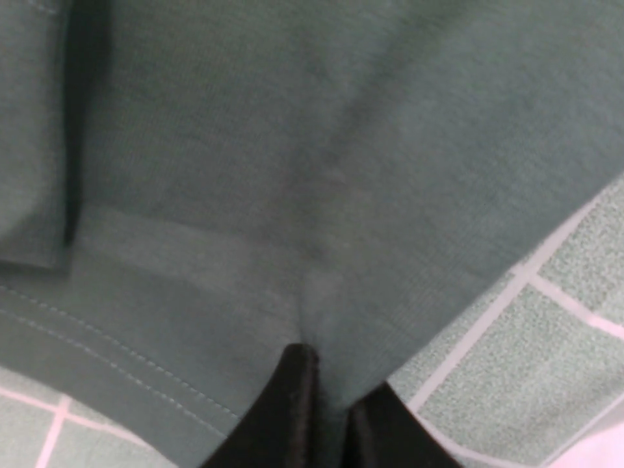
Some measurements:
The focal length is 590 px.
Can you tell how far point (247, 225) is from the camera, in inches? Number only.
4.4
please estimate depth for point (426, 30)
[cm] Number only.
8.8
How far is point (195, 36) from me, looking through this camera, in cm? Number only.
9.1
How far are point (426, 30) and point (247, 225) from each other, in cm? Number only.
4.7
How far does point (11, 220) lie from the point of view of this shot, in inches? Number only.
4.1
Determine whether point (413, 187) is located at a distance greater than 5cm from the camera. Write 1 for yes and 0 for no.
1
